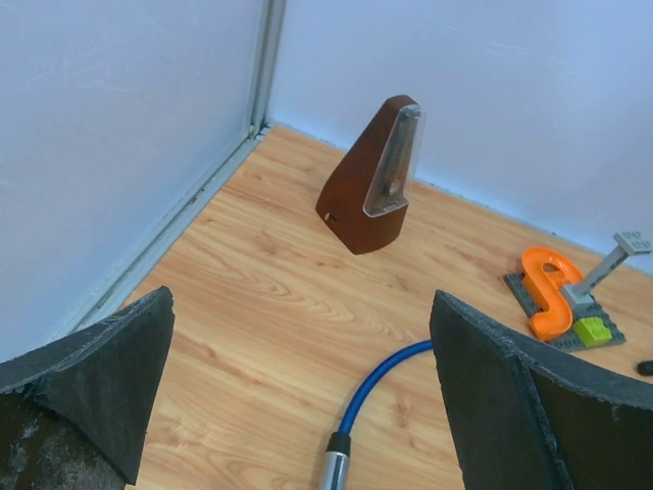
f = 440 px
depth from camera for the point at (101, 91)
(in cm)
Its depth is about 38.2cm.
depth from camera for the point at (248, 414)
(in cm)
Its depth is about 42.5cm.
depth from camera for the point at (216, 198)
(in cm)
Its depth is about 61.9cm.
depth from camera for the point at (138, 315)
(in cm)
Its depth is about 11.3cm.
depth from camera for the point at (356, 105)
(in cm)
Its depth is about 75.1cm.
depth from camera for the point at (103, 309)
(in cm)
Its depth is about 46.6cm.
